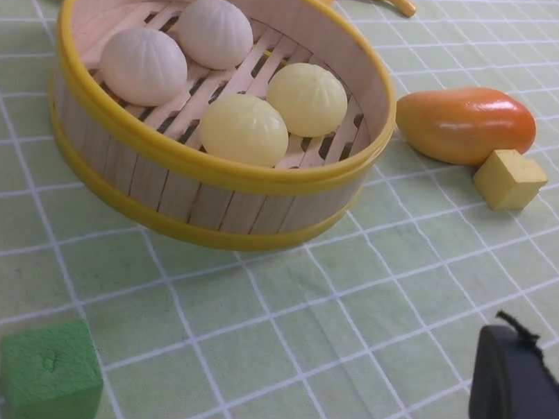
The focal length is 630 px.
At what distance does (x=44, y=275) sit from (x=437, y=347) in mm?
233

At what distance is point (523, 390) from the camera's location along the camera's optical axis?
9.1 cm

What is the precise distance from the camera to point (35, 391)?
25.7 cm

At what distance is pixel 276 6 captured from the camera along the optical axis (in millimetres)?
485

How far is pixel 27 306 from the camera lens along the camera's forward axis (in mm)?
316

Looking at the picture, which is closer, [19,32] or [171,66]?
[171,66]

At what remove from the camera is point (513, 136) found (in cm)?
49.9

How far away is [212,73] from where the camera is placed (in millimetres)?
440

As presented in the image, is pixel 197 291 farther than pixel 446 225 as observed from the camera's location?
No

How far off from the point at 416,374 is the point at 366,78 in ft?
0.717

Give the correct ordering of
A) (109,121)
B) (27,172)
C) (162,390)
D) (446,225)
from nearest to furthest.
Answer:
(162,390) → (109,121) → (27,172) → (446,225)

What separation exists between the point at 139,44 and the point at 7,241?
5.36 inches

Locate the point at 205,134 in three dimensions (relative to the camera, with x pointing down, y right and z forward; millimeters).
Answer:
(-45, -44, 374)

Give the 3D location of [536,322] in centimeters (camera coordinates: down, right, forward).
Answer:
(8.0, 18.1, 43.7)

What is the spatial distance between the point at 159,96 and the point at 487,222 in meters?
0.274

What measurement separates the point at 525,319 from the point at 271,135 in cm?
22.2

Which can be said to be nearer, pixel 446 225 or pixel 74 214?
pixel 74 214

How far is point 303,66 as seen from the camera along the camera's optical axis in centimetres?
42.5

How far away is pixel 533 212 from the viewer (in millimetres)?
527

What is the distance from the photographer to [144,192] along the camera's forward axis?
14.05 inches

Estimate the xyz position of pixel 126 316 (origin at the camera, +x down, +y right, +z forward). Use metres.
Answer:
(0.056, -0.080, 0.330)

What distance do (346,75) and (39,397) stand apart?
32.5cm

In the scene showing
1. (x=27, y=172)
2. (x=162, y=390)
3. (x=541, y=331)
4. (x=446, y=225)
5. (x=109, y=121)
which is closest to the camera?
(x=162, y=390)
